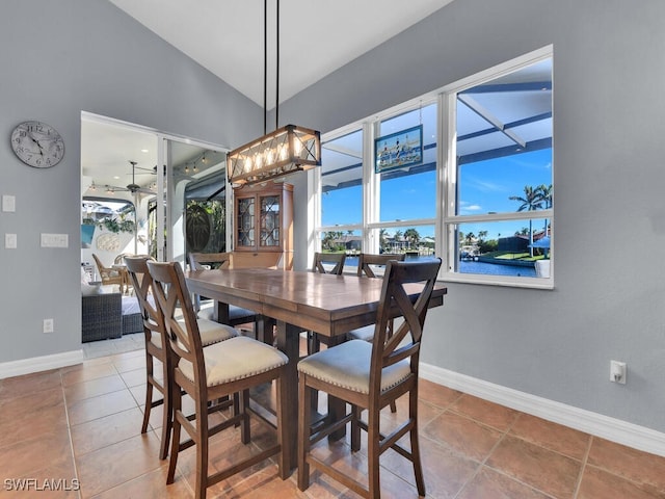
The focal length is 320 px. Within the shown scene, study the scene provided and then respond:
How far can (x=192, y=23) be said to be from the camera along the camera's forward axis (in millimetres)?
3195

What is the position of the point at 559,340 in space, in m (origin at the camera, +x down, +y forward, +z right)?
(0.58, 2.05, 1.46)

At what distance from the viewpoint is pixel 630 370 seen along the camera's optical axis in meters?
1.82

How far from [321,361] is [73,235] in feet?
9.53

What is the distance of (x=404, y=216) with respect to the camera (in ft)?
10.1

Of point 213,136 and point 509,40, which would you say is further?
point 213,136

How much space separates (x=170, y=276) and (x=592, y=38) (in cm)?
267

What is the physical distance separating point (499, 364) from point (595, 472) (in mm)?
775

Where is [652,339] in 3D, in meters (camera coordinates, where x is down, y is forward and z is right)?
(0.49, 1.76, 1.76)

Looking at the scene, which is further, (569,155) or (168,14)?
(168,14)

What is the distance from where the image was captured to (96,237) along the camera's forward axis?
7980 mm

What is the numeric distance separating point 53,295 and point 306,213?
8.62ft

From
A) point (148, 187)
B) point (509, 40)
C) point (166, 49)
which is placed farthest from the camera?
point (148, 187)

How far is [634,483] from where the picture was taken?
1519mm

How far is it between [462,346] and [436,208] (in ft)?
3.76

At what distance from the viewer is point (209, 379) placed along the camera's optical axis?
1331mm

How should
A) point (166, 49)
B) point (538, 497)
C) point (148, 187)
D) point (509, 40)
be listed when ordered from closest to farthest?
point (538, 497)
point (509, 40)
point (166, 49)
point (148, 187)

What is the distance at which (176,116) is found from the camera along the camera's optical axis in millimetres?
3658

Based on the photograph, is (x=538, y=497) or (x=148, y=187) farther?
(x=148, y=187)

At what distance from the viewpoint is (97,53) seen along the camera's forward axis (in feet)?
10.1

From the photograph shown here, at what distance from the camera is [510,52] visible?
2.26 meters

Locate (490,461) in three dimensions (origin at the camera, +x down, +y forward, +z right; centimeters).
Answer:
(110, 167, 83)

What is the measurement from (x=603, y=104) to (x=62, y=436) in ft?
12.2
